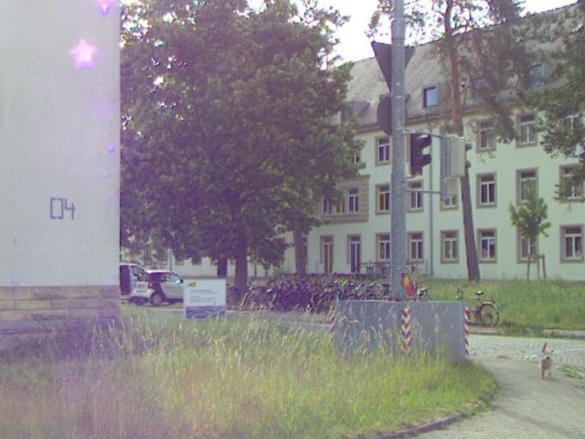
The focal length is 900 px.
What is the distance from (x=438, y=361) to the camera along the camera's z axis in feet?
38.6

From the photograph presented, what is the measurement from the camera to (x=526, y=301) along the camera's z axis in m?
27.6

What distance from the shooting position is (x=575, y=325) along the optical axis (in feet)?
76.9

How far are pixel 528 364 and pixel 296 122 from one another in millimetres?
20410

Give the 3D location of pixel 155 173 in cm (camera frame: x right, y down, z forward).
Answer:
(-507, -163, 3296)

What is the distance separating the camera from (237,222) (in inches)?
1400

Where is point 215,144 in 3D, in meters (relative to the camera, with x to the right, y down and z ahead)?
(-3.24, -2.96, 37.25)

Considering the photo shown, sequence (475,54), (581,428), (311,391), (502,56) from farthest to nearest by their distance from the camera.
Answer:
(475,54) → (502,56) → (581,428) → (311,391)

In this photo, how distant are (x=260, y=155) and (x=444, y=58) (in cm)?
1524

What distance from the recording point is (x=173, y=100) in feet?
119

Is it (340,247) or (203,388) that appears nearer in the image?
(203,388)

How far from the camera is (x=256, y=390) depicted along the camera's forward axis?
320 inches

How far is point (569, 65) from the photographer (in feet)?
86.6

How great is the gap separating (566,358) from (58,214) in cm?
1082

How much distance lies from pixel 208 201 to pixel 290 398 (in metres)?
25.2

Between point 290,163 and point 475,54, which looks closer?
point 290,163

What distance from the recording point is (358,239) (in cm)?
7092

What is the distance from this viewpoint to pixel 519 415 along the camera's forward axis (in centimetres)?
957

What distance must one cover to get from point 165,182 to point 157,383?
25659mm

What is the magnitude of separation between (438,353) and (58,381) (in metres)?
5.26

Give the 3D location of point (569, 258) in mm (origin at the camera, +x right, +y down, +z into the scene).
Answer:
(16048, 2261, 58312)

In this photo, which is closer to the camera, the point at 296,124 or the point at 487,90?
the point at 296,124

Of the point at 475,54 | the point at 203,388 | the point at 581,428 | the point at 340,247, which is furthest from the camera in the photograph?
the point at 340,247
